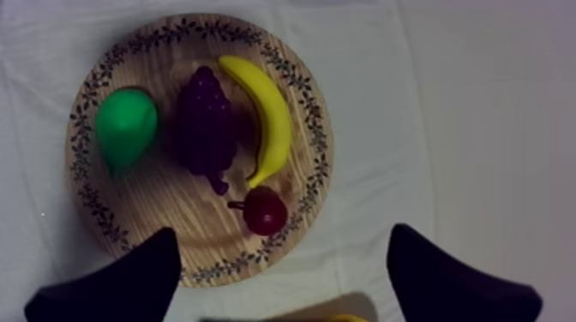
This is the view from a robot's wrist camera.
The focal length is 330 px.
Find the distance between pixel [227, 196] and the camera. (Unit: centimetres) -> 35.9
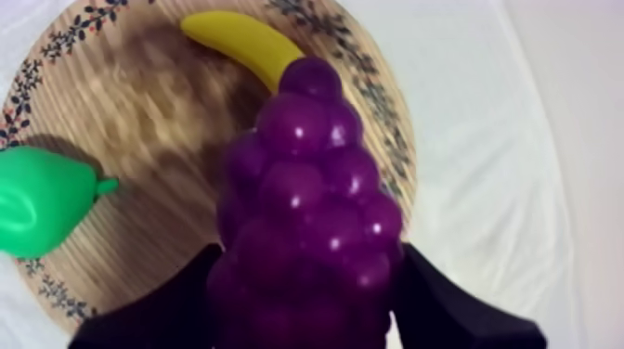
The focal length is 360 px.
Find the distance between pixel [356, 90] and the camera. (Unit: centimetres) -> 24.0
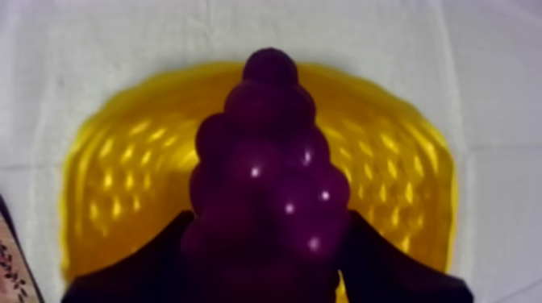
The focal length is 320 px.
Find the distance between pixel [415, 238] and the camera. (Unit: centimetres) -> 16.1
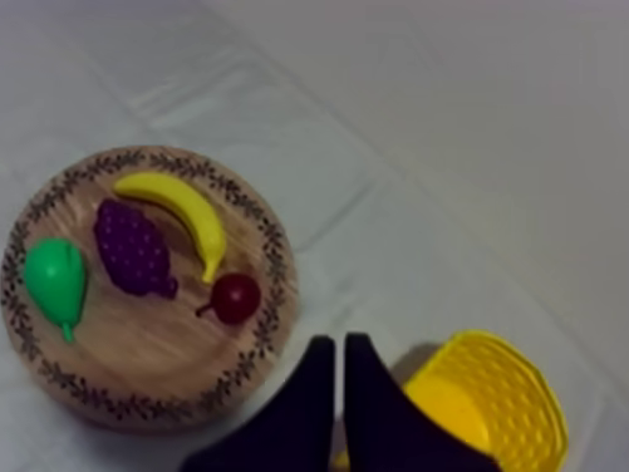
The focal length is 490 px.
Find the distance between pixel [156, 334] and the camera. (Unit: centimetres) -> 43.5
